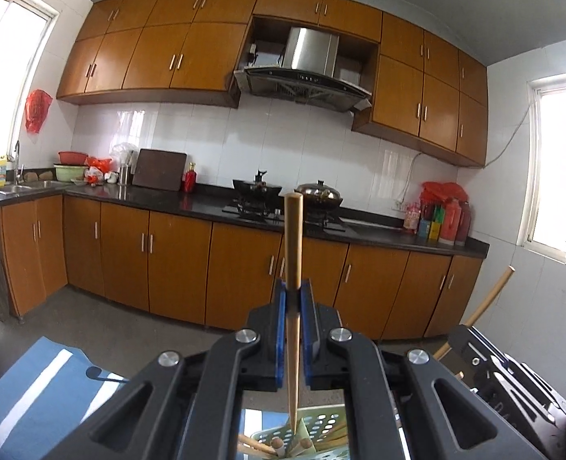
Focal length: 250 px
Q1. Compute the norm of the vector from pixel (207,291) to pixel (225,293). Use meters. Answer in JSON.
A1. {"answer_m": 0.11}

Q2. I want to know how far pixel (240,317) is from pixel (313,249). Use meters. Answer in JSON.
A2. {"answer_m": 0.61}

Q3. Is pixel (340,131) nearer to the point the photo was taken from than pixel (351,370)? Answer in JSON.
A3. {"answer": false}

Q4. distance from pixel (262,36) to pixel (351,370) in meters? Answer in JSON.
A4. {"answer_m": 2.11}

